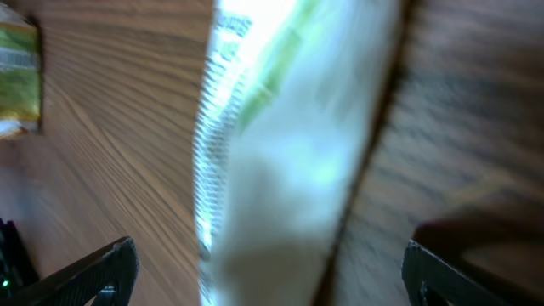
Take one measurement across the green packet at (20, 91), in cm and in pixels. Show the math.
Real size ≈ 12.6 cm
Endpoints: (20, 18), (20, 133)
Apparent size = 133 - 18 = 115 px
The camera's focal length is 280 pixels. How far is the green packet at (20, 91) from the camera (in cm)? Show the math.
Depth = focal length · real size / apparent size = 280 · 12.6 / 115 = 30.7 cm
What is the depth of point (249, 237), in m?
0.10
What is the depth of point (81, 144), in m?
0.27
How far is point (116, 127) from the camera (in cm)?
21.9
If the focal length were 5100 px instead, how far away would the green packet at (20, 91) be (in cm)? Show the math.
Depth = focal length · real size / apparent size = 5100 · 12.6 / 115 = 558.8 cm
